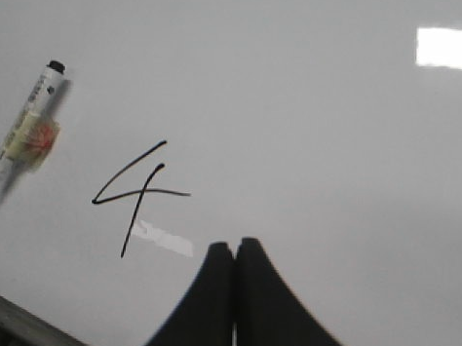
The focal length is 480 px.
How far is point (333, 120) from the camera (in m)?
0.32
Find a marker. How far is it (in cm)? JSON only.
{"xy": [31, 123], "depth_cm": 41.4}
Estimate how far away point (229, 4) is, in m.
0.38
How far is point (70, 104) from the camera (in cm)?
42.2
